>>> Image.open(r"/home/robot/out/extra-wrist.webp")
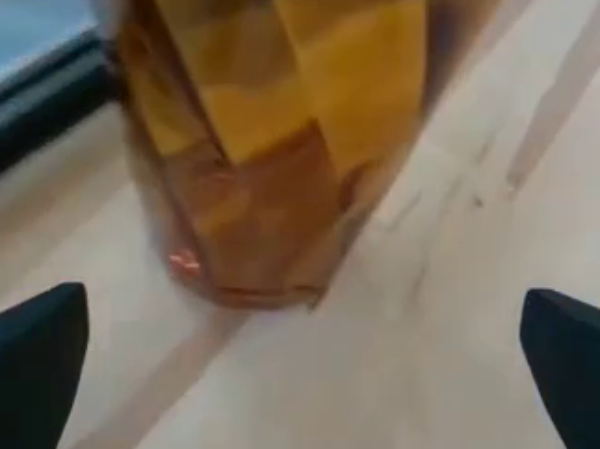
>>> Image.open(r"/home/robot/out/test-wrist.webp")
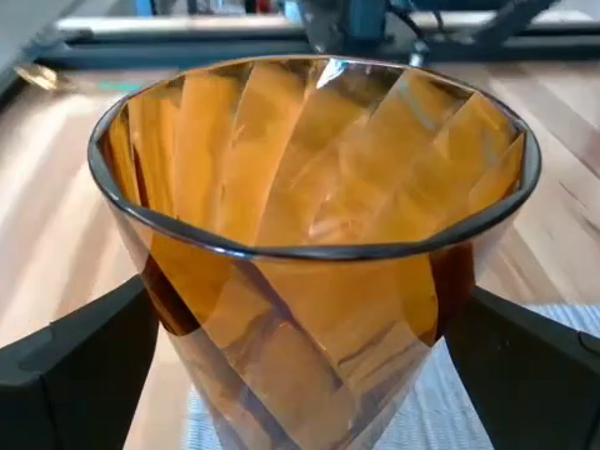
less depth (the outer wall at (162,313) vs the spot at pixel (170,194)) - The outer wall at (162,313).
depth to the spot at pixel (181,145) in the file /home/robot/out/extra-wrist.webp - 12.5 cm.
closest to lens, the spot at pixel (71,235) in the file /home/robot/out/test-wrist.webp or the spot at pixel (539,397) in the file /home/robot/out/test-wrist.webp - The spot at pixel (539,397) in the file /home/robot/out/test-wrist.webp.
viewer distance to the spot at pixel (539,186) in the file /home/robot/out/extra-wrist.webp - 23.9 cm.
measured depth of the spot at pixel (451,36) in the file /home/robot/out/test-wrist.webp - 49.9 cm.
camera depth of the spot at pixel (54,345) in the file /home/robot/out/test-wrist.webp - 6.4 cm.
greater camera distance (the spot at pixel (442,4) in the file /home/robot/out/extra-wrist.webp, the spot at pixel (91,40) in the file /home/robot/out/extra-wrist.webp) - The spot at pixel (91,40) in the file /home/robot/out/extra-wrist.webp.
